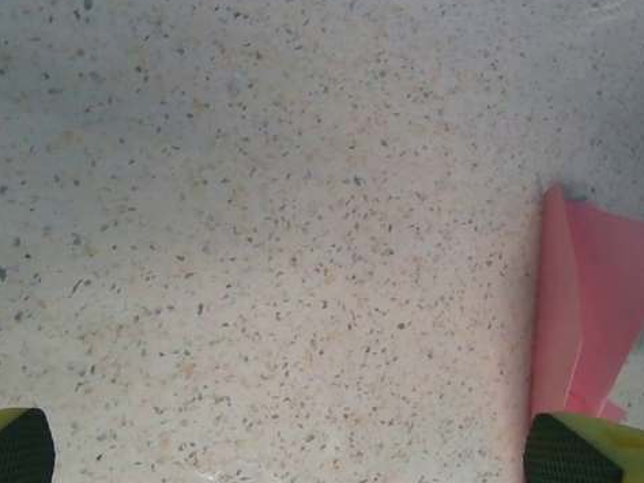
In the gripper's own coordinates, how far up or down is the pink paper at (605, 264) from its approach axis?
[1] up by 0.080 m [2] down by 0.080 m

2

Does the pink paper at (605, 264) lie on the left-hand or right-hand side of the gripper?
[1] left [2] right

2

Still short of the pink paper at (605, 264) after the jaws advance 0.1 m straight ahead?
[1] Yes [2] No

1

